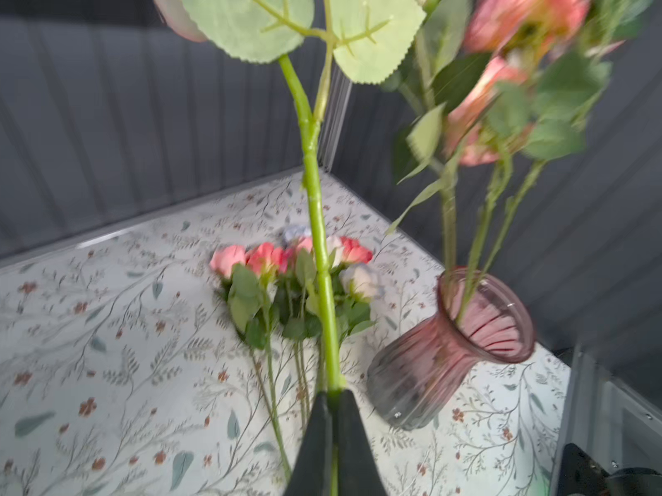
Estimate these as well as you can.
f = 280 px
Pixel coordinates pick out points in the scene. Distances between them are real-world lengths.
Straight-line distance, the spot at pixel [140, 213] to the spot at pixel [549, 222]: 77.3cm.
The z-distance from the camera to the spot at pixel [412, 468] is 35.4cm.
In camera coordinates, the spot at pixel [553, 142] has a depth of 21.2cm.
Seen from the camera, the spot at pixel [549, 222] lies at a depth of 51.6cm.
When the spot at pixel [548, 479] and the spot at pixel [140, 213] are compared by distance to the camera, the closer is the spot at pixel [548, 479].
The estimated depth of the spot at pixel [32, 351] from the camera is 33.7cm.
